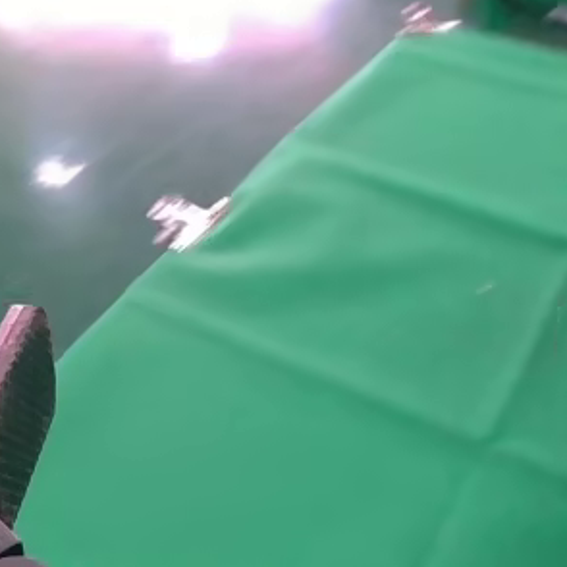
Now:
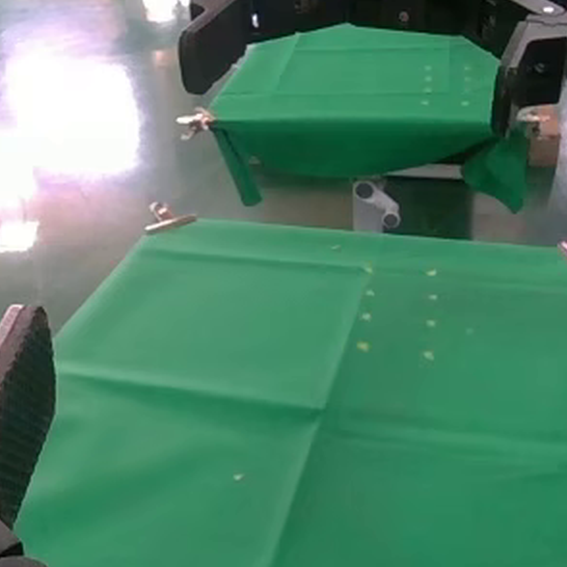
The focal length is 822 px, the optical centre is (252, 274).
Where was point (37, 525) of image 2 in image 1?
[275, 298]
